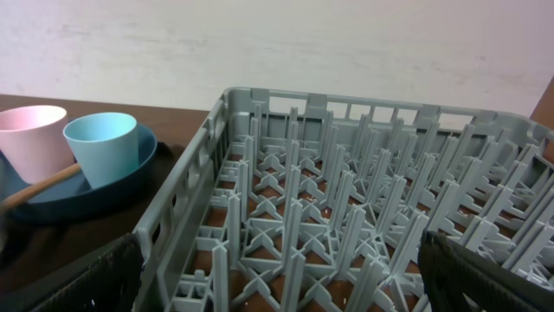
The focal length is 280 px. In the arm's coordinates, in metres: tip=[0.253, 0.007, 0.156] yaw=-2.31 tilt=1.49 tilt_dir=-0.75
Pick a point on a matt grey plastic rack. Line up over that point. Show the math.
Matt grey plastic rack: pixel (239, 206)
Going straight down, the gripper lands: below the picture
Error right in the picture ≈ -0.027 m
Error up in the picture ≈ 0.127 m
Picture right, in the arm's axes = (cos(yaw), sin(yaw)) = (cos(-2.31), sin(-2.31)) = (-0.674, -0.739)
Picture up, in the arm's axes = (-sin(yaw), cos(yaw)) = (0.739, -0.674)
Move = error right * picture right + error up * picture up = -0.027 * (-0.674, -0.739) + 0.127 * (0.739, -0.674) = (0.112, -0.066) m
New position = tip + move = (0.253, 0.007) + (0.112, -0.066) = (0.365, -0.059) m
Length of the move = sqrt(0.112^2 + (-0.066)^2) = 0.130 m
Lined up before the move (within 0.02 m)? 0.130 >= 0.02, so no
